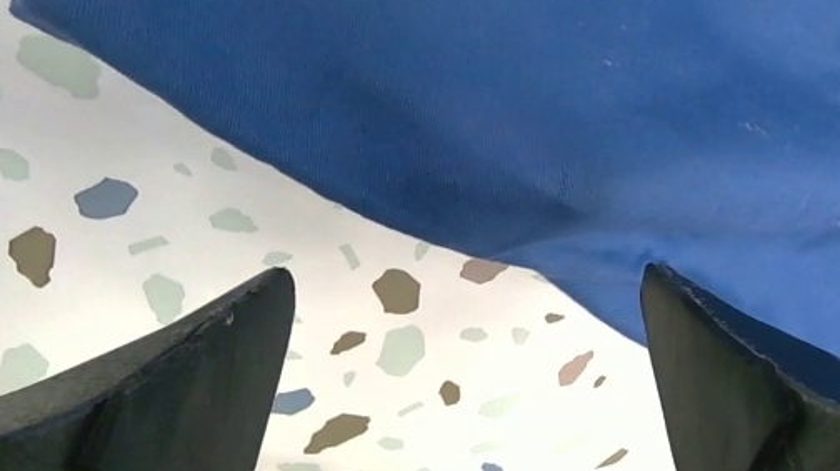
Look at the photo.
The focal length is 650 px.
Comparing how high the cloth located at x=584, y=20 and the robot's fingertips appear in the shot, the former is higher.
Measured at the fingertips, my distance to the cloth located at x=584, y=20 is 0.09 m.
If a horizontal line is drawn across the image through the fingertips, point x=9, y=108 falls above it.
